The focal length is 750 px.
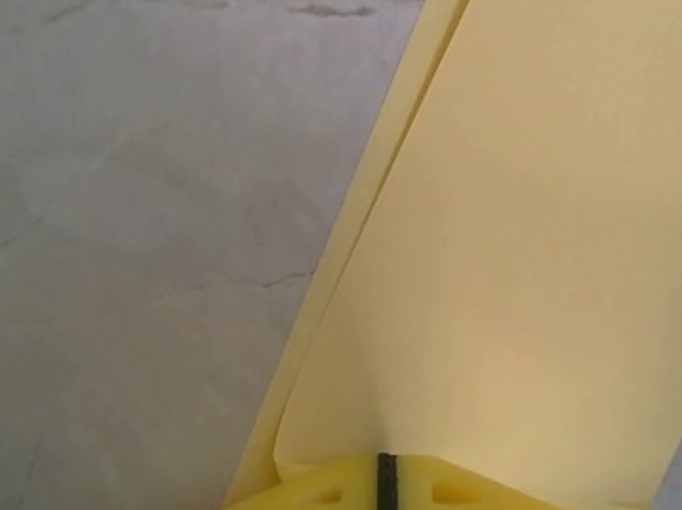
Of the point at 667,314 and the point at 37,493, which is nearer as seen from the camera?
the point at 37,493

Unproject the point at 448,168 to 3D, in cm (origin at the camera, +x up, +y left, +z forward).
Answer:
(1.0, -1.3, 8.8)

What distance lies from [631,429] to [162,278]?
0.102 m

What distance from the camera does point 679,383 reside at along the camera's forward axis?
144 millimetres

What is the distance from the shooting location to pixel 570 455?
0.411 ft

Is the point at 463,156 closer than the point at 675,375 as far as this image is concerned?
Yes

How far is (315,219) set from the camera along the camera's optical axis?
7.8 cm

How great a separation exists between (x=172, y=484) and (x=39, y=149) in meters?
0.036

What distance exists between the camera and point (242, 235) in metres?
0.073

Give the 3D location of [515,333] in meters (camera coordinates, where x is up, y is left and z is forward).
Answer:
(-0.011, -0.025, 0.106)

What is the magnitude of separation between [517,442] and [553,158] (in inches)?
1.73

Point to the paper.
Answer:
(602, 155)

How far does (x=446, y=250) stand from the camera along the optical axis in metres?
0.092

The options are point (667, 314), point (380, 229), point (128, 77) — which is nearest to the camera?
point (128, 77)

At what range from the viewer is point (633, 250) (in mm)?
120

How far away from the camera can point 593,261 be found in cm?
11.3

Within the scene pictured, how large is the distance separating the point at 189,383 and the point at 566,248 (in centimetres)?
6.0

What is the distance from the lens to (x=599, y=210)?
0.110 m
